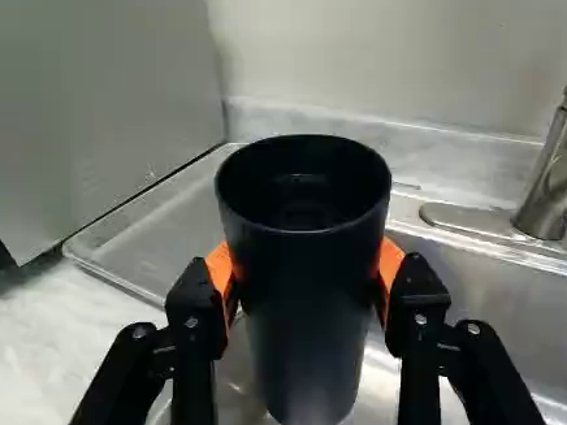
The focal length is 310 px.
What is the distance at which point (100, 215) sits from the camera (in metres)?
0.39

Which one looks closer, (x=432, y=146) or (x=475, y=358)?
(x=475, y=358)

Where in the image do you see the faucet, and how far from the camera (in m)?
(544, 189), 0.316 m

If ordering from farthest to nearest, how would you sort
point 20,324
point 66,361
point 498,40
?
point 498,40
point 20,324
point 66,361

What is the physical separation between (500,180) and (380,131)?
18.2cm

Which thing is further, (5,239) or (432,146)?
(432,146)

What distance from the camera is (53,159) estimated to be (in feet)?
1.07

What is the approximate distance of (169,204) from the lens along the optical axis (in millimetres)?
471

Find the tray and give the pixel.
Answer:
[161, 231]

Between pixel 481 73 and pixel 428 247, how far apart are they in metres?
0.24

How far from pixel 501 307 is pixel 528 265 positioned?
67 millimetres

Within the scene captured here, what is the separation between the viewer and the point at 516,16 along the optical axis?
1.096 ft

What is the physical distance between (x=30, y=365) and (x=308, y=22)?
0.51 metres

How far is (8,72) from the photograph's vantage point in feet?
0.89

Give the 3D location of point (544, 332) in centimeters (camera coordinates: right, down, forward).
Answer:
(31.1, 14.3, 36.1)

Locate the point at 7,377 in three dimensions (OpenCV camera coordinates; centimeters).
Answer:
(-22.0, 13.1, 26.8)

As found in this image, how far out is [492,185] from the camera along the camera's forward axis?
42.6cm

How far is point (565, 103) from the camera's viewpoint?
27.9cm

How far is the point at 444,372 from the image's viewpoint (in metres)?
0.12

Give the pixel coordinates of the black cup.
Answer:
[304,355]
